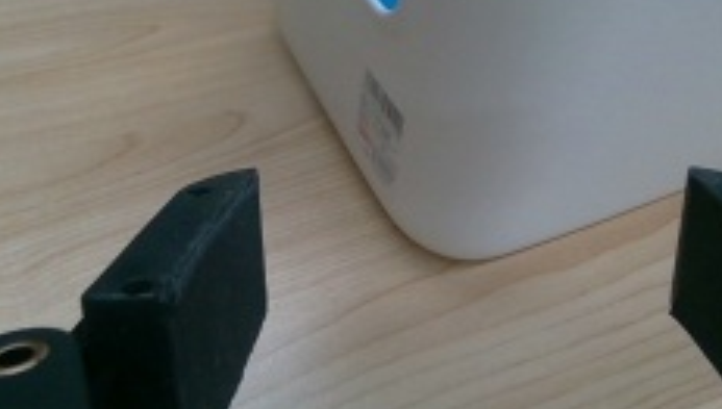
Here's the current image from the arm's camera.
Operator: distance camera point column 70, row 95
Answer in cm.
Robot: Roughly 27.5 cm from the viewpoint.
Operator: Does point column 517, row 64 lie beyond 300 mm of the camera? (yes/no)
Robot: No.
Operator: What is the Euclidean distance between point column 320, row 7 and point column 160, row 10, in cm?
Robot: Looks like 10.9 cm.
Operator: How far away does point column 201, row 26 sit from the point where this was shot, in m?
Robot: 0.309 m, roughly.
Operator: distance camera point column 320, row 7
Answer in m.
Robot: Roughly 0.236 m.
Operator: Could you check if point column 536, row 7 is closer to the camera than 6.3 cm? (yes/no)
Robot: No.
